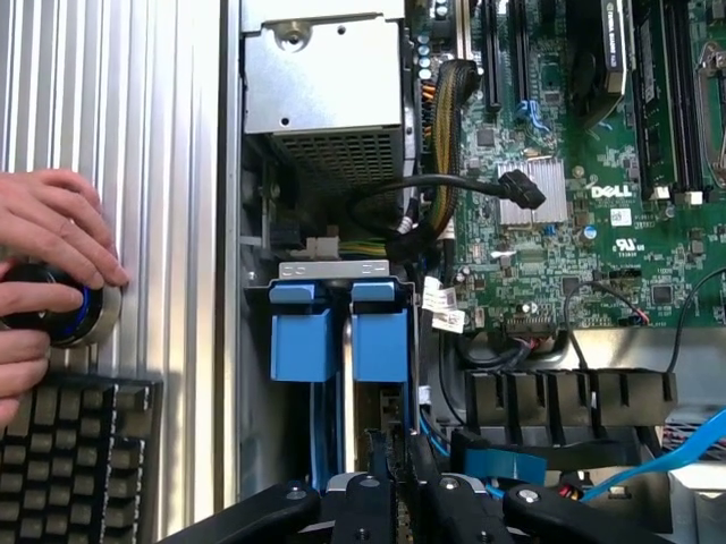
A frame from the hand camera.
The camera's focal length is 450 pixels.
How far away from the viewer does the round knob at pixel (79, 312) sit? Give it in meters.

Somewhere near 0.322 meters.

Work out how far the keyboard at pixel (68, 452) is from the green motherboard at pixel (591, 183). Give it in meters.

Approximately 0.407 meters.

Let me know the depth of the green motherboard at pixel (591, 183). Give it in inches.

Roughly 11.9 inches.

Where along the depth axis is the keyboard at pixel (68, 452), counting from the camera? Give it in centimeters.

Around 30.8 centimeters.

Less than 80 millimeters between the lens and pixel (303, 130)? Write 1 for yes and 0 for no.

0

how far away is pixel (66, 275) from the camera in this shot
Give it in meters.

0.313 meters.

